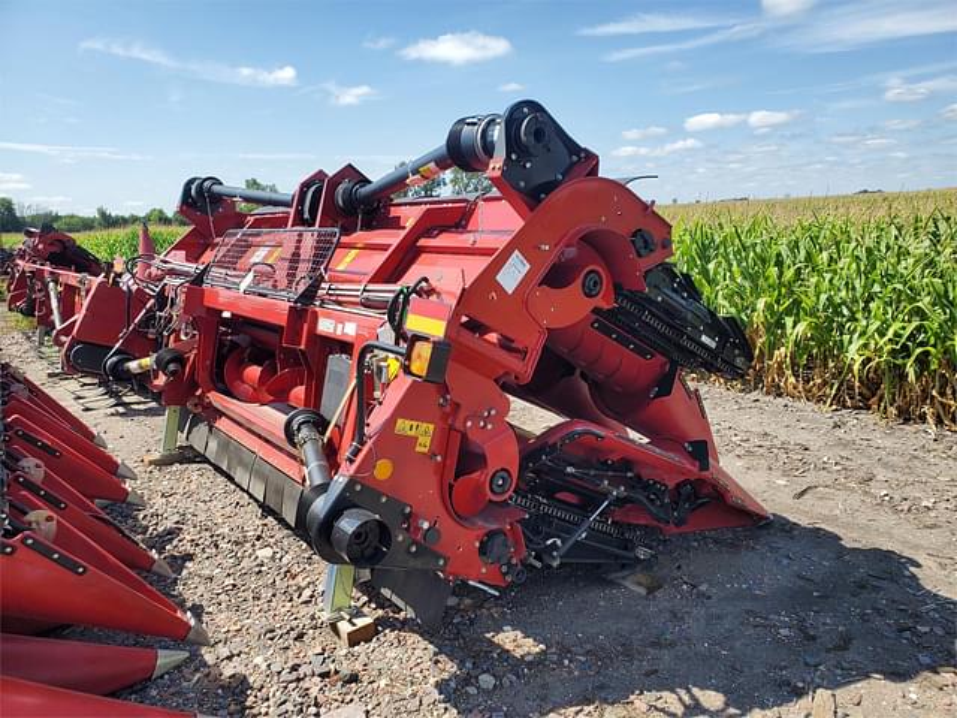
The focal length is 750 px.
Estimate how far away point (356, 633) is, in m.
3.258
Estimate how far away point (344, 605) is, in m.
3.328
